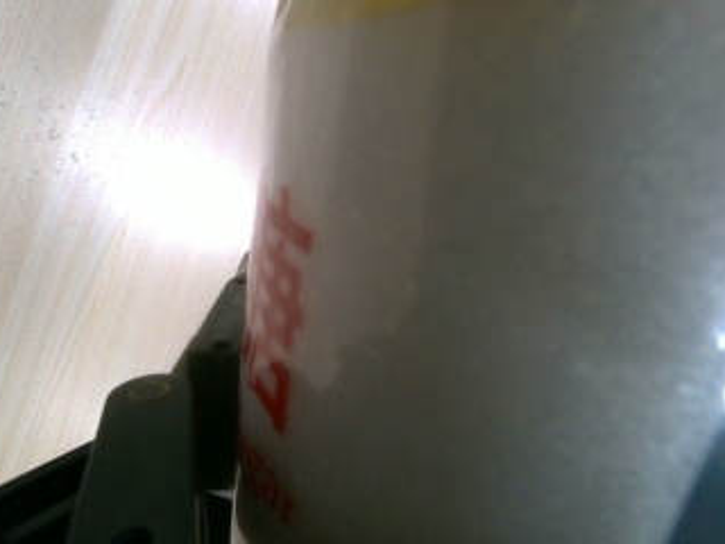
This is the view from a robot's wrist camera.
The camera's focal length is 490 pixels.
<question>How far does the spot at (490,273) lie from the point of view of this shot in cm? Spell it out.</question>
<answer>five centimetres</answer>
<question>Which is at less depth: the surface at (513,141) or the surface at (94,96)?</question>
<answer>the surface at (513,141)</answer>
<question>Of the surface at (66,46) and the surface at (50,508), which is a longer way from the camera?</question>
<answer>the surface at (66,46)</answer>
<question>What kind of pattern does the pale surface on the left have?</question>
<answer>It has a light wood-grain pattern of fine streaks.</answer>
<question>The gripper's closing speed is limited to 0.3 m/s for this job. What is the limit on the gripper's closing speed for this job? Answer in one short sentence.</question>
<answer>The gripper's closing speed is limited to 0.3 m/s.</answer>
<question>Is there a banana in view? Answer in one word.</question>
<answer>No</answer>
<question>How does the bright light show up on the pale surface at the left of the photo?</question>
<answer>It makes a washed-out white glare patch on the surface.</answer>
